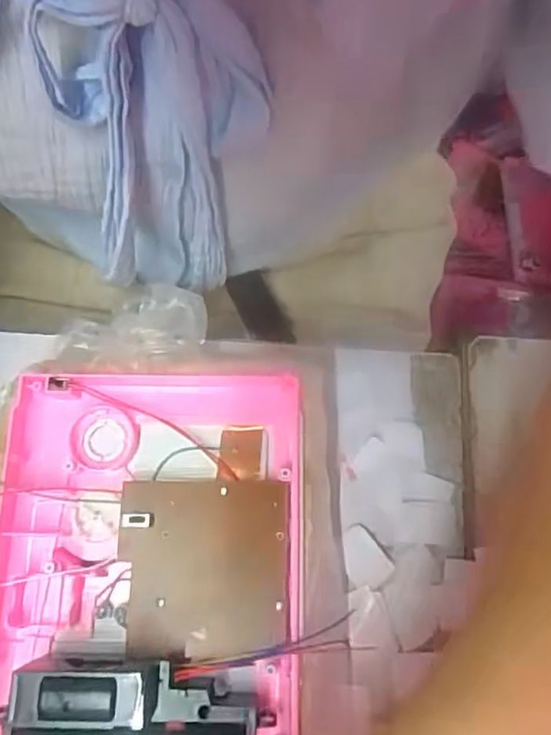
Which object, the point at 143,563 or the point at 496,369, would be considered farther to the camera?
the point at 496,369

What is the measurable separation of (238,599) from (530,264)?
580mm

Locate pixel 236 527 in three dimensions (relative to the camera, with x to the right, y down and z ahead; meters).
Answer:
(-0.017, 0.071, 0.276)

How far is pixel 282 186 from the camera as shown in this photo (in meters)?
0.277

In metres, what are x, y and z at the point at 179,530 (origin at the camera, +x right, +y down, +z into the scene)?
(-0.043, 0.072, 0.274)

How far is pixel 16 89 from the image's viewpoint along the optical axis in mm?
243

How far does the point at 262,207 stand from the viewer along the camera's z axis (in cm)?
29.5

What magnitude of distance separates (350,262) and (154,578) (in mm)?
243

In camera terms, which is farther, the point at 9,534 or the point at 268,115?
the point at 9,534

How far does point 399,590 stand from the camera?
0.983 ft

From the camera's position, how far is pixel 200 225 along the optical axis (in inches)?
11.67

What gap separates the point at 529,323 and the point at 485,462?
1.448 ft

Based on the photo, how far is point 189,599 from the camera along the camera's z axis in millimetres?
267

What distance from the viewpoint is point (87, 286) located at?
0.417m

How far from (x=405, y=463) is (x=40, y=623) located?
18.8 centimetres

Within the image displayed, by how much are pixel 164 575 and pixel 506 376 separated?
7.64 inches

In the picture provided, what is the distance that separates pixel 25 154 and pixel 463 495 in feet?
0.861

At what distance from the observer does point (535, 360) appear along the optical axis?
1.049 feet

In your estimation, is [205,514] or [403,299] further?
[403,299]

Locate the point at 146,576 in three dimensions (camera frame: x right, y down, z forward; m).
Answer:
(-0.056, 0.091, 0.269)

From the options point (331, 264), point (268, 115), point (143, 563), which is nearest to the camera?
point (268, 115)

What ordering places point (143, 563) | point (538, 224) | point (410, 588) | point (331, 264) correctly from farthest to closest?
point (538, 224) > point (331, 264) > point (410, 588) > point (143, 563)

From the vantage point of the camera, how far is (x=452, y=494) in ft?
1.039
